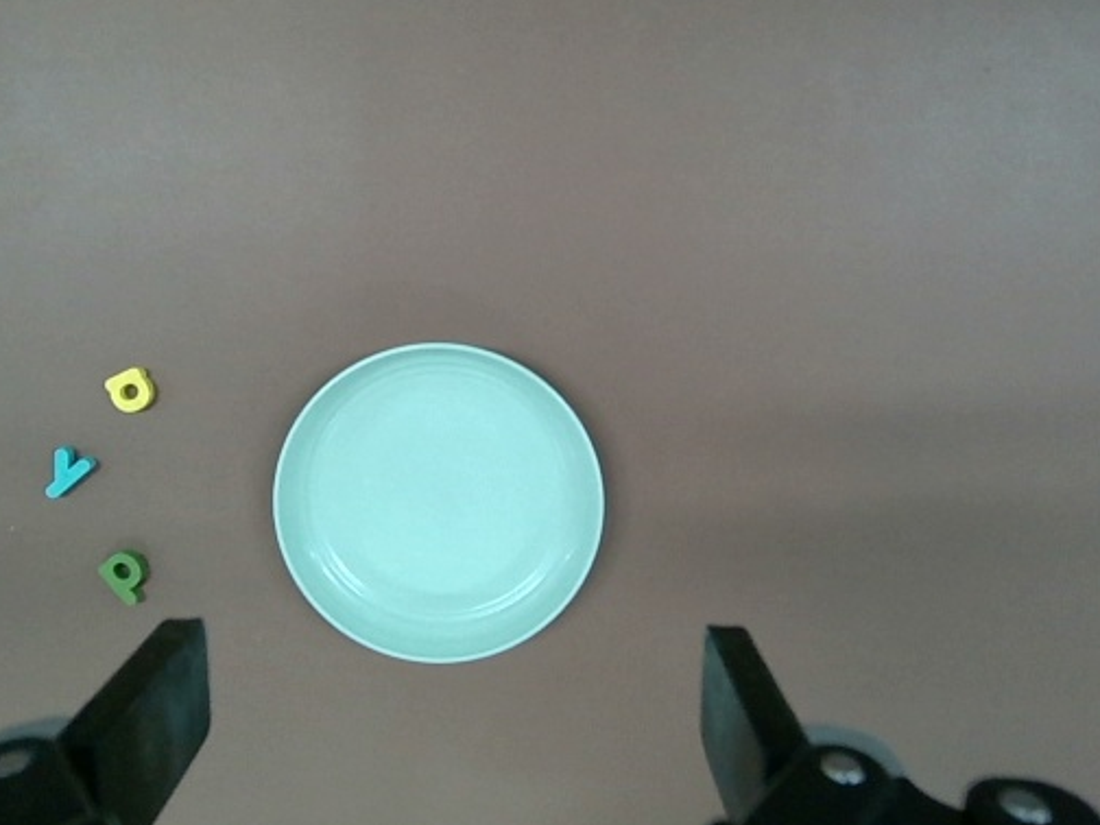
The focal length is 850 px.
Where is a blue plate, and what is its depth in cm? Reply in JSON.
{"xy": [437, 476], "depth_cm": 52.6}
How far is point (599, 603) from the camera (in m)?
0.54
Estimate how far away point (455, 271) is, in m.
0.52
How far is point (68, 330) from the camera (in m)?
0.52
